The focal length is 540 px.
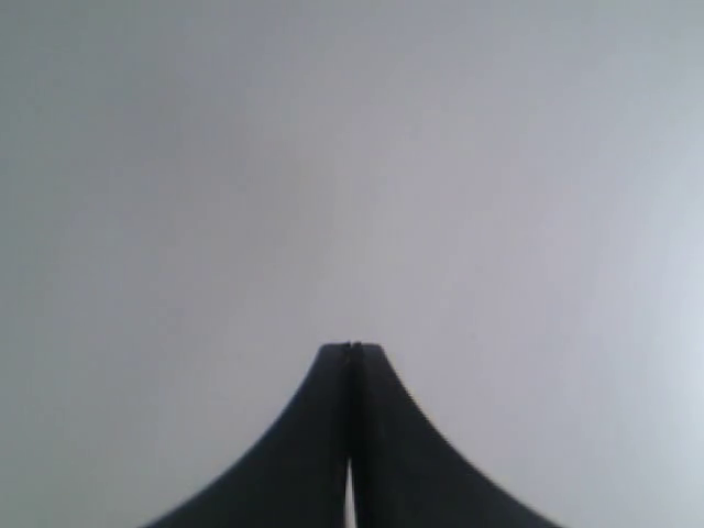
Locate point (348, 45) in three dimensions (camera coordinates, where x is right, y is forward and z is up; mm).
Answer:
(-2, 600, 214)

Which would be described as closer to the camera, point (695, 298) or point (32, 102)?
point (32, 102)

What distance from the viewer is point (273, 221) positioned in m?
0.60

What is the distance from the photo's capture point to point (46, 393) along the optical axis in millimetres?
583

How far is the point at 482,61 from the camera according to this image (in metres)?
0.63

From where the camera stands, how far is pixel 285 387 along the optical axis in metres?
0.63

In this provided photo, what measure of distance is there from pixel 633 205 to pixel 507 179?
0.17 metres

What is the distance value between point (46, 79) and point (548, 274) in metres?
0.60

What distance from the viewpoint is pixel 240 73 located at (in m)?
0.58

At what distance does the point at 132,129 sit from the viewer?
1.851 feet

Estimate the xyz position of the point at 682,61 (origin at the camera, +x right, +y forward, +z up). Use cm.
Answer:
(41.2, 67.8, 22.2)

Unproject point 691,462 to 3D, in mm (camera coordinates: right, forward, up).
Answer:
(472, 754, -308)

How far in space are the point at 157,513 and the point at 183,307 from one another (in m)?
0.23

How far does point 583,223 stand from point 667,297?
0.526 ft

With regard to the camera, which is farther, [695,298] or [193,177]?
[695,298]

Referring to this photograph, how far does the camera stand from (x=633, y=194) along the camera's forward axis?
691 millimetres

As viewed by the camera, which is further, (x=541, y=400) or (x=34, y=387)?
(x=541, y=400)

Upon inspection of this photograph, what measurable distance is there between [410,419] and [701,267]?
782 millimetres

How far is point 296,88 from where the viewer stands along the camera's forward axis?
0.59 metres

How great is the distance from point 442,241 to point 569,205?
0.17 m

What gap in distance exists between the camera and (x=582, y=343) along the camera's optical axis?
704mm
